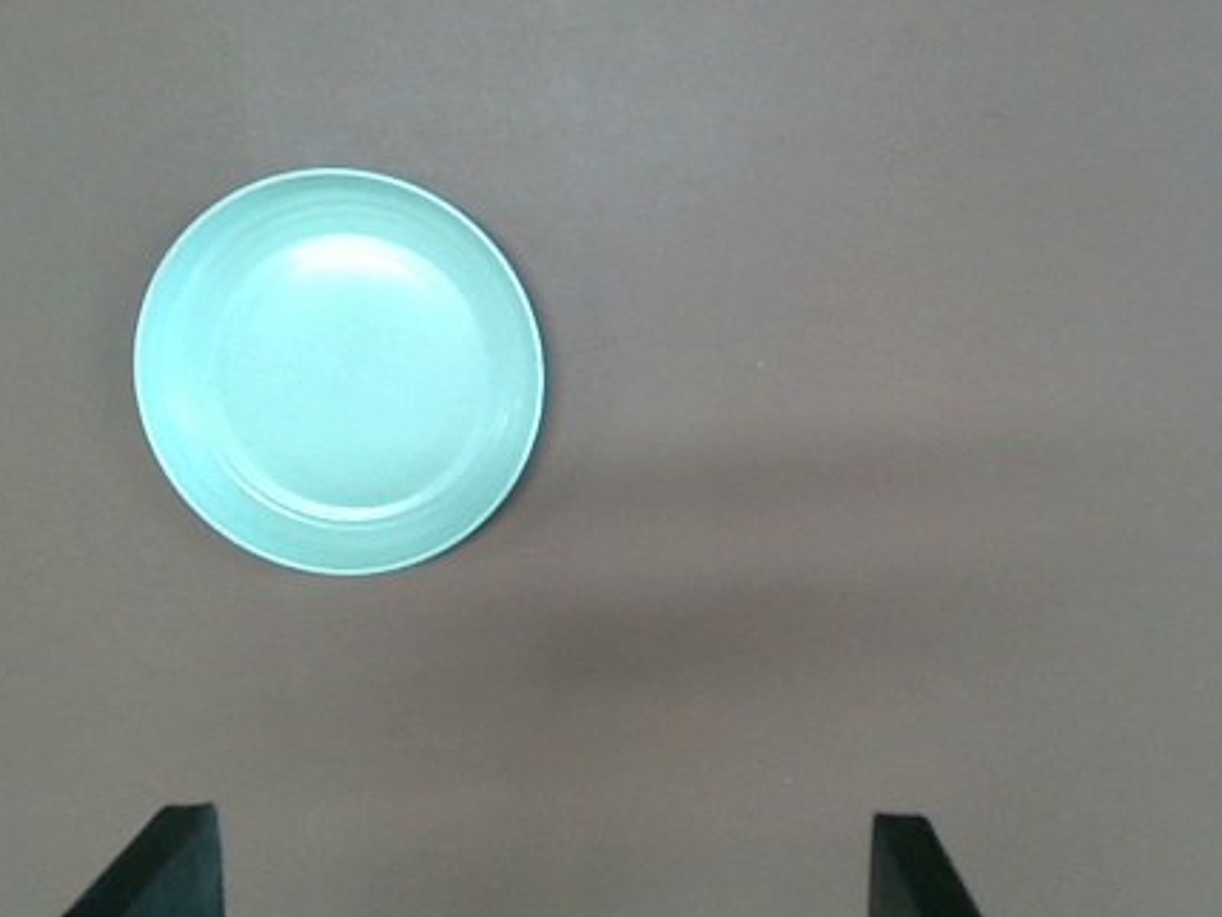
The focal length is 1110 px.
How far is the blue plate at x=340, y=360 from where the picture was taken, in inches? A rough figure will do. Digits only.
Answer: 22
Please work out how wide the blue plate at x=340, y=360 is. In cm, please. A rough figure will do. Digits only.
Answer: 20
